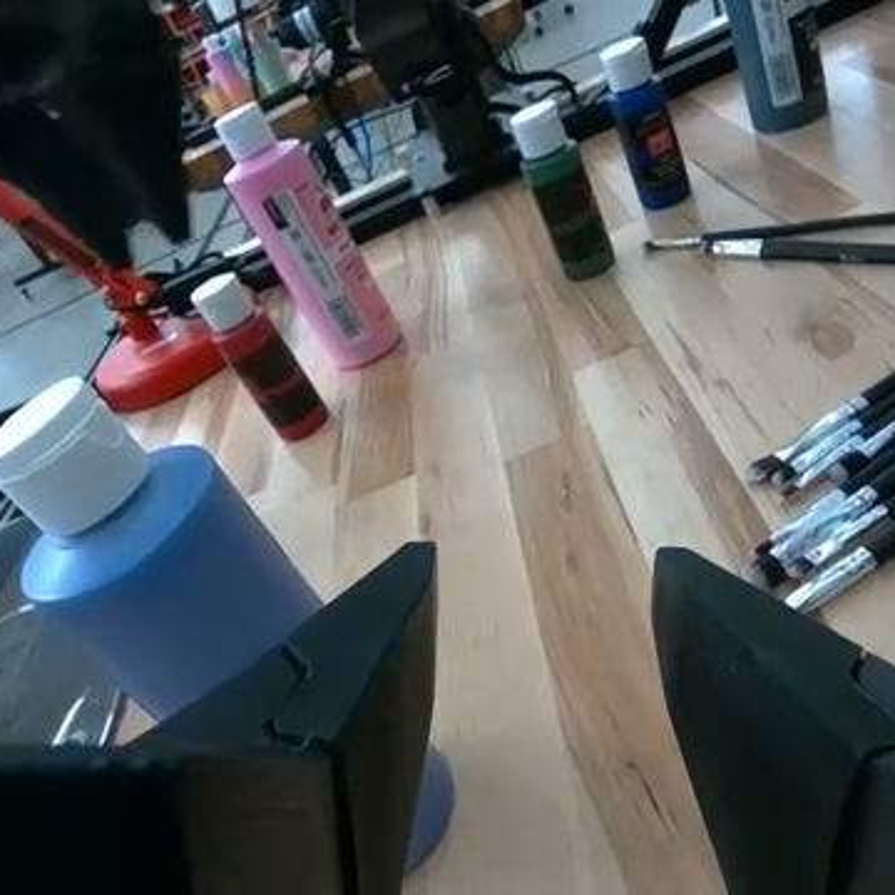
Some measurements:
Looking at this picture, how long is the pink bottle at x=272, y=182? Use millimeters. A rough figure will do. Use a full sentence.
At full length, the pink bottle at x=272, y=182 measures close to 162 mm.

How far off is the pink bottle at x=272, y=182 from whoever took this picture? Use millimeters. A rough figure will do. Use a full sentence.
The camera's distance to the pink bottle at x=272, y=182 comes out to 449 mm.

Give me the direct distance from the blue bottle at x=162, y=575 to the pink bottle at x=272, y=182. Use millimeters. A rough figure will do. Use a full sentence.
A string stretched from the blue bottle at x=162, y=575 to the pink bottle at x=272, y=182 would measure 338 mm.

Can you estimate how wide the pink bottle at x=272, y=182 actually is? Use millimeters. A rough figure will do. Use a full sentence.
The width of the pink bottle at x=272, y=182 is 49 mm.

